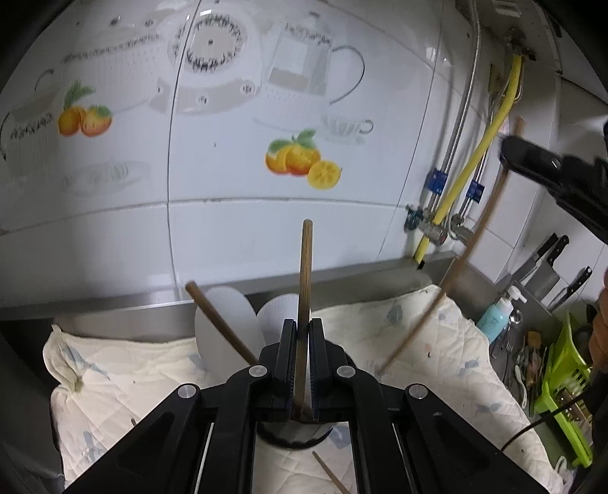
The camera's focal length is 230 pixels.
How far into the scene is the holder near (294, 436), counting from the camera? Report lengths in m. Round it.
0.19 m
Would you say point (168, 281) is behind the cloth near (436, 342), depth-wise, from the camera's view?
no
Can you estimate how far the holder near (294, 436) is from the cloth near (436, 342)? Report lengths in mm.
360 mm
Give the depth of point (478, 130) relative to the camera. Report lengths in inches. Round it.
14 in
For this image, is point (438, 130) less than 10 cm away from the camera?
no
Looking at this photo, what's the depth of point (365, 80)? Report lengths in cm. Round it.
21 cm
